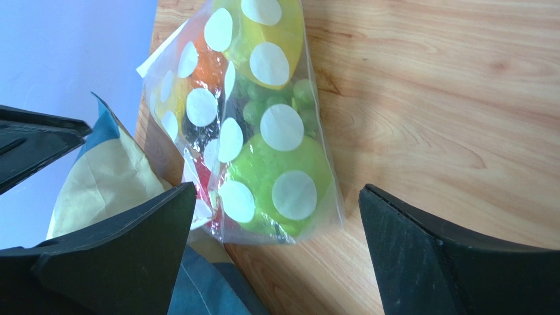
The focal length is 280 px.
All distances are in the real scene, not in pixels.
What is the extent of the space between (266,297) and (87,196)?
0.840 feet

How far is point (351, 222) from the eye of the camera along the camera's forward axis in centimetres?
21.3

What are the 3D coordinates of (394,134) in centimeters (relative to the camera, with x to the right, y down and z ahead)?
(8.0, -1.5, 19.0)

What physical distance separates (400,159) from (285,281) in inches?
6.15

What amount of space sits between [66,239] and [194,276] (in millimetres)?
181

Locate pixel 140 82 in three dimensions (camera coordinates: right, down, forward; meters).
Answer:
(-0.298, -0.162, 0.615)

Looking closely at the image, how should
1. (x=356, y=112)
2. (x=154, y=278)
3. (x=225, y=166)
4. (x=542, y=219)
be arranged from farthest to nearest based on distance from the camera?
1. (x=356, y=112)
2. (x=225, y=166)
3. (x=542, y=219)
4. (x=154, y=278)

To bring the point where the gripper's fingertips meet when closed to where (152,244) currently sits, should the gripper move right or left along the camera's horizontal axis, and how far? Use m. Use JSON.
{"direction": "left", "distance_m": 0.045}

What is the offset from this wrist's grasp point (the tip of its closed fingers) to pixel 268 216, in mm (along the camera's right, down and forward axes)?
(-4, 20, 25)

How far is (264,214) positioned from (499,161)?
133 millimetres

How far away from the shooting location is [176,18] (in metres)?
0.46

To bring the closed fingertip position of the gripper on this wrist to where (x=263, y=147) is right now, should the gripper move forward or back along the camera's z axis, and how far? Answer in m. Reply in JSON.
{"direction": "forward", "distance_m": 0.027}

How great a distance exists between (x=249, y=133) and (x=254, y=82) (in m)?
0.04

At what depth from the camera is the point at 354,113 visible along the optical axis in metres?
0.21

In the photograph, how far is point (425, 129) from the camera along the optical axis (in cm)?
17.6

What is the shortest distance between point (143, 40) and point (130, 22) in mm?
39

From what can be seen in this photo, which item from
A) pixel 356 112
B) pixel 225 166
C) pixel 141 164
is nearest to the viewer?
pixel 225 166

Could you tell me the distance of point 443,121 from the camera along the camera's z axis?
0.17 metres

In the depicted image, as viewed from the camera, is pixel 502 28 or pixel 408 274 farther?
pixel 502 28

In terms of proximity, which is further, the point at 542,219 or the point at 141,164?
the point at 141,164

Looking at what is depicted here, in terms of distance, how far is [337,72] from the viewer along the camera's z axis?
0.738ft

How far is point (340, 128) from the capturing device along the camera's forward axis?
222 mm

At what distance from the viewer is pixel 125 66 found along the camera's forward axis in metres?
0.59

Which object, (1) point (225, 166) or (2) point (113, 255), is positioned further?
(1) point (225, 166)

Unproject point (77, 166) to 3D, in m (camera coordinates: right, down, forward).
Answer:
(-0.280, 0.014, 0.394)

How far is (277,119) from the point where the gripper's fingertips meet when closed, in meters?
0.05

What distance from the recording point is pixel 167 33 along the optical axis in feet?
1.57
